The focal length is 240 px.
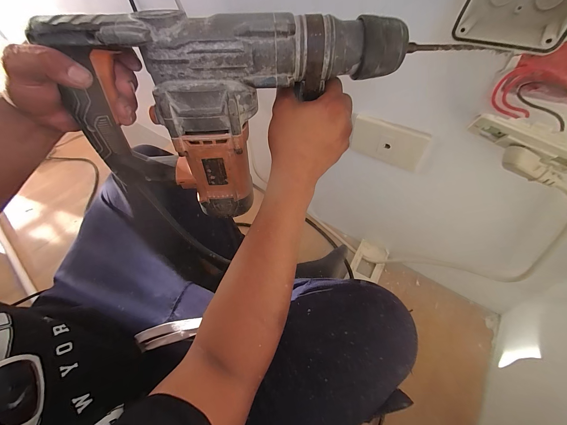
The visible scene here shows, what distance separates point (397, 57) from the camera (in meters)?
0.236

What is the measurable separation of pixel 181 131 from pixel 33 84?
13.0 cm

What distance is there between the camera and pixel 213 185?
31.6 centimetres

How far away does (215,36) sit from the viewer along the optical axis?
0.214 meters

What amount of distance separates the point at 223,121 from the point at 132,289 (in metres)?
0.324

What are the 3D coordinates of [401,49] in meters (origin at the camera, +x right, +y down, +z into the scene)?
(0.114, -0.157, 0.233)

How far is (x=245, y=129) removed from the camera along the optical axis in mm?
281

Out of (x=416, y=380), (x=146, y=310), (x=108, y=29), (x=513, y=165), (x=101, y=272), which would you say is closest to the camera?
(x=108, y=29)

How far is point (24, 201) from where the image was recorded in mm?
867

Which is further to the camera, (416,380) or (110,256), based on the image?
(416,380)

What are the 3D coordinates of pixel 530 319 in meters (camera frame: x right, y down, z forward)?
(0.439, 0.191, 0.428)

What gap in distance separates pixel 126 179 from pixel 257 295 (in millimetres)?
234

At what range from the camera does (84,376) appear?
267mm

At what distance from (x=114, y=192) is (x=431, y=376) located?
0.723 metres

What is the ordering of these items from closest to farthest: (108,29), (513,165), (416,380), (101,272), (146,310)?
1. (108,29)
2. (513,165)
3. (146,310)
4. (101,272)
5. (416,380)

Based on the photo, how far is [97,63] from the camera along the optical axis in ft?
0.759

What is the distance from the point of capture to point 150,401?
0.194 metres

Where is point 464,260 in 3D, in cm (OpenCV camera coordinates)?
(36.1, 9.6, 47.9)

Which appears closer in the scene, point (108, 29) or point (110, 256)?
point (108, 29)

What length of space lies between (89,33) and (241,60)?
0.130 metres

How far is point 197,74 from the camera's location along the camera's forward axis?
23.1 cm

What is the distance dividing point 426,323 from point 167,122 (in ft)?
2.019

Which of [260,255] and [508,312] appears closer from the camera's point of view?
[260,255]
